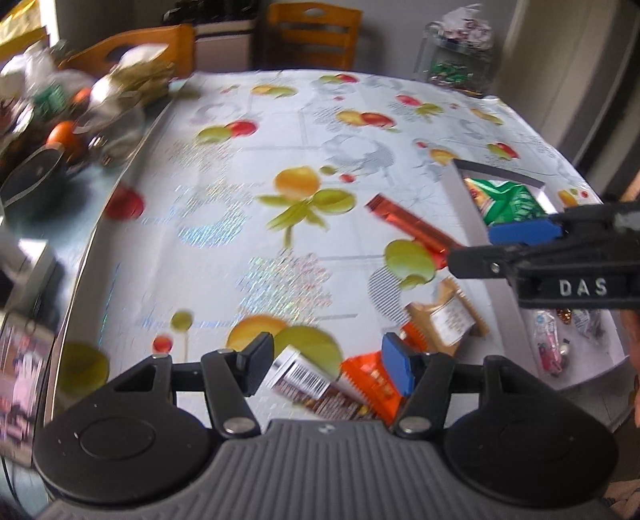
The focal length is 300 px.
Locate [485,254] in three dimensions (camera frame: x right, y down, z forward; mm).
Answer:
(86, -6, 142)

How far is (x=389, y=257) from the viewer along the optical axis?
28.4 centimetres

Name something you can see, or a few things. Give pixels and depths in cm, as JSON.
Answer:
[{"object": "barcode", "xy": [316, 385], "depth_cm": 19.3}, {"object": "orange packet", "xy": [370, 382], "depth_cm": 19.2}]

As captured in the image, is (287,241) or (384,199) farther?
(384,199)

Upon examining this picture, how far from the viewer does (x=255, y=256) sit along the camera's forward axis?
0.872 feet

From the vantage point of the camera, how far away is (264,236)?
0.925 ft

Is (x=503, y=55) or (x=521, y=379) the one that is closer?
(x=521, y=379)

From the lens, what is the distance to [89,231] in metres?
0.261

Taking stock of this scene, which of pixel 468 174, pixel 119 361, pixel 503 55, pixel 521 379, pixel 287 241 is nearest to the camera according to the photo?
pixel 521 379

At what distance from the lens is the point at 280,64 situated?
1.170 m

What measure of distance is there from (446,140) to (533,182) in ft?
0.555

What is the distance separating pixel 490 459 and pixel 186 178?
369 millimetres

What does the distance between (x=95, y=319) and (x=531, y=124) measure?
2806 mm

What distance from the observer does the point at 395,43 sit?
118.4 cm

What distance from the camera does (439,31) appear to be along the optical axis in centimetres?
99.3

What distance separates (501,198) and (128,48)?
85.8cm

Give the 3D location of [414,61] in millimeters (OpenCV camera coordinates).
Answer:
(486, -1108, 1268)

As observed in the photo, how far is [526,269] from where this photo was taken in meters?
0.098
